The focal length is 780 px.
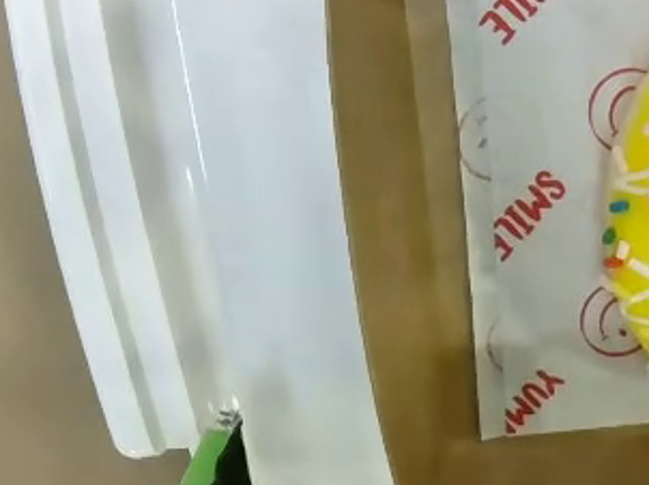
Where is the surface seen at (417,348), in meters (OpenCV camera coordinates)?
(0.018, 0.021, 0.152)

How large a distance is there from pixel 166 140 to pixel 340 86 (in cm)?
4.9

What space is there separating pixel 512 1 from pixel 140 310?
0.10 metres

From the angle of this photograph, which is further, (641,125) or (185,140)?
(185,140)

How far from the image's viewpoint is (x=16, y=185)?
0.18 meters

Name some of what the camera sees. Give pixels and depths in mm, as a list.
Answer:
- card box (377, 260): 138 mm

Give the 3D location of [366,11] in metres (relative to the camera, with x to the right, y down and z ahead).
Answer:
(0.007, -0.040, 0.131)

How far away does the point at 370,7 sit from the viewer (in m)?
0.13

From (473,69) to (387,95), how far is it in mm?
22

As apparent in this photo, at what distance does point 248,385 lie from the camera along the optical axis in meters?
0.18

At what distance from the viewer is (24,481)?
202 mm

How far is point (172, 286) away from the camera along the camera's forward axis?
159 millimetres

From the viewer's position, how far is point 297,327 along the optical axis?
17.1 cm

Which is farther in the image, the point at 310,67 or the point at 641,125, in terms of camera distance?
the point at 310,67

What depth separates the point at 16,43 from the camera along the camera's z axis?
0.454 feet

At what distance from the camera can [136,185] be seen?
5.85 inches

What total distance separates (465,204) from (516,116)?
21 millimetres
